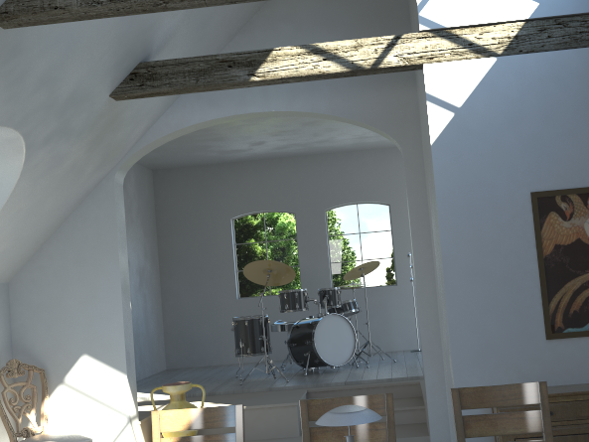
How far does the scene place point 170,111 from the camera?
7.87m

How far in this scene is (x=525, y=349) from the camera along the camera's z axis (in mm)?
6166

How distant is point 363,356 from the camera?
1226cm

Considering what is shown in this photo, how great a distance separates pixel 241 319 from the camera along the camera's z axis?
34.6 ft

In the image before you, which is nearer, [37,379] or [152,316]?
[37,379]

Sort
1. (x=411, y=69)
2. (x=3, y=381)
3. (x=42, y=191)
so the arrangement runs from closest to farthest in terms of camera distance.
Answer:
(x=411, y=69), (x=42, y=191), (x=3, y=381)

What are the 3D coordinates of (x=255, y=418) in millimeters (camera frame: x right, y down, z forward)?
(-363, 1860, 8334)

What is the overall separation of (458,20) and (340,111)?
1.63 meters

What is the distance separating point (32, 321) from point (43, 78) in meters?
2.97

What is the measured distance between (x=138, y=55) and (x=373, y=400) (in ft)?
11.1

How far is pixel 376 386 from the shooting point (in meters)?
9.12

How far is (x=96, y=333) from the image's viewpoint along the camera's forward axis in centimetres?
781

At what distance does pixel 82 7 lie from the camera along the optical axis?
15.1 feet

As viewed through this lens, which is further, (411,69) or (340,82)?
(340,82)

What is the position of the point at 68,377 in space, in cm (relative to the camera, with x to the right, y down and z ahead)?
(-199, 138, 782)

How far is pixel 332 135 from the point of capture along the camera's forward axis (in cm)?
1135

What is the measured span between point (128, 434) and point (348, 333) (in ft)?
11.7

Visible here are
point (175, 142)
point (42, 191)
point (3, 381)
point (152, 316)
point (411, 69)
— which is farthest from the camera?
point (152, 316)

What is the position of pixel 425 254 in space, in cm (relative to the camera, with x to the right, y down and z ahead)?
(113, 29, 754)

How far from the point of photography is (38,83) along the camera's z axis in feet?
18.5

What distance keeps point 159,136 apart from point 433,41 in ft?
8.93

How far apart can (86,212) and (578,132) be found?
425 centimetres

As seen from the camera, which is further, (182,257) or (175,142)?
(182,257)
